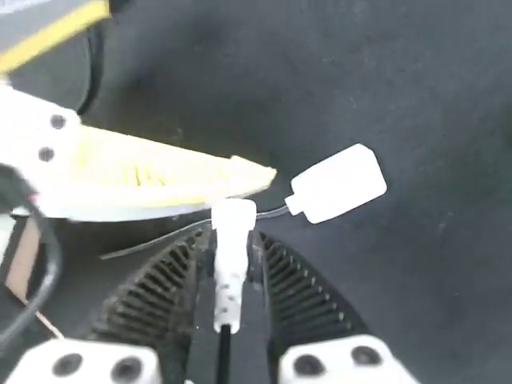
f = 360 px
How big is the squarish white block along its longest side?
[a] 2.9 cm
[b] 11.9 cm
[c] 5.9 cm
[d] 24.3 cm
c
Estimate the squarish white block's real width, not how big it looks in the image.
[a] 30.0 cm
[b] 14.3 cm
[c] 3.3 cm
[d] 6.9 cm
c
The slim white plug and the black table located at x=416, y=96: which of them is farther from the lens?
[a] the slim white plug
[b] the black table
b
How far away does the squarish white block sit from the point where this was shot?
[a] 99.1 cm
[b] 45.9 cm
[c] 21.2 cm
c
